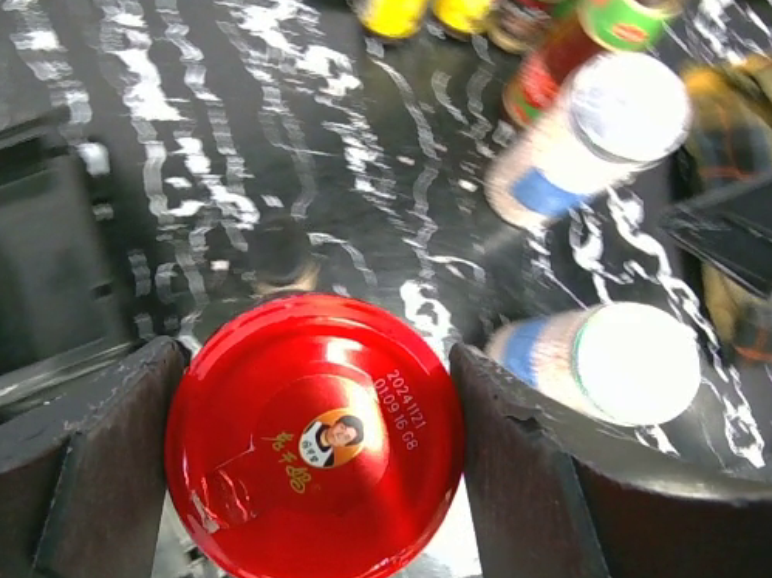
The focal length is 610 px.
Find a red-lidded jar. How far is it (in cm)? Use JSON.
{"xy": [316, 419], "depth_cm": 12.5}
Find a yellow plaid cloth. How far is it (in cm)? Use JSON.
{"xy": [758, 107], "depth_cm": 43.1}
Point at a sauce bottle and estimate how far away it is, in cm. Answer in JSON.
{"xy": [628, 6], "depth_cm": 29.8}
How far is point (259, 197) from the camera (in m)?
0.436
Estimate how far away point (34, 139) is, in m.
0.396
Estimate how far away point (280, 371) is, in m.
0.125
